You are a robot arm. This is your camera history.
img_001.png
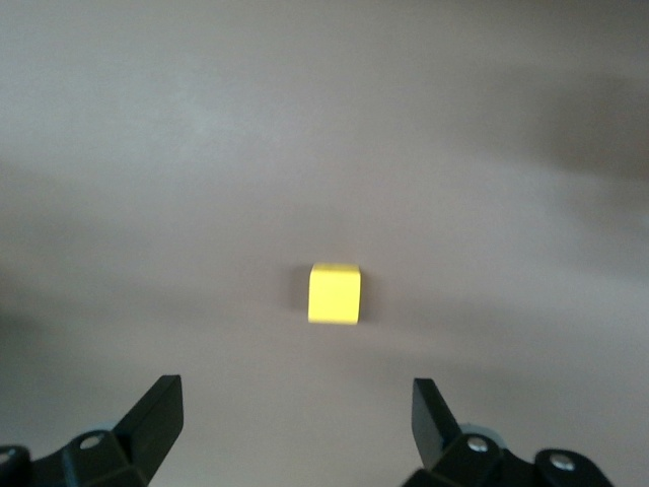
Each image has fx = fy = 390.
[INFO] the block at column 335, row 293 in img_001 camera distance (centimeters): 38.8
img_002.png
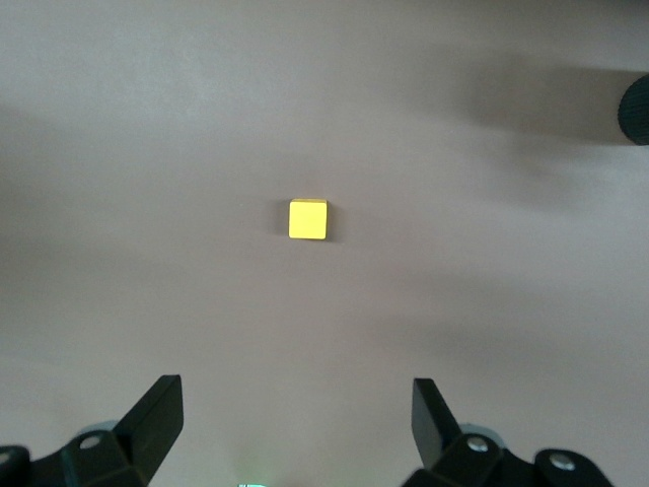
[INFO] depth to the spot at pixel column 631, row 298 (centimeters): 58.8
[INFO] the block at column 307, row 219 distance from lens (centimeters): 53.0
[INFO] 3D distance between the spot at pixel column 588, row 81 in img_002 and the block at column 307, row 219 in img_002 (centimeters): 42.4
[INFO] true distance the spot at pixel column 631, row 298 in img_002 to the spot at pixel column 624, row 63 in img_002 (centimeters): 33.7
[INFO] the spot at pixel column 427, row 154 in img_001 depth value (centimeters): 41.4
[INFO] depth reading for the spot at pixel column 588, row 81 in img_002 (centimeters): 52.6
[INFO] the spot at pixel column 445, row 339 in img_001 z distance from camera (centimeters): 43.5
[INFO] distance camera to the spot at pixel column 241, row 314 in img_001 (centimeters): 44.8
